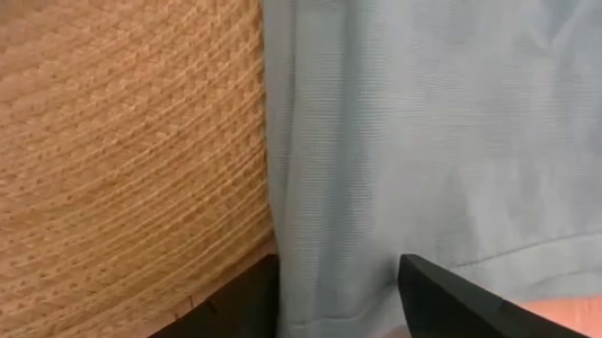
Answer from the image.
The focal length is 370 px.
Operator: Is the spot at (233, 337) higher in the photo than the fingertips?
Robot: no
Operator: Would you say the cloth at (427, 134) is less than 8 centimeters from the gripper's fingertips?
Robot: yes
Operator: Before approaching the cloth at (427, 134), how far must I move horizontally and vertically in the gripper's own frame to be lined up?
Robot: right: 2.7 centimeters and up: 3.6 centimeters
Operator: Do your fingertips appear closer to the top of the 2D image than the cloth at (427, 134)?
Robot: no
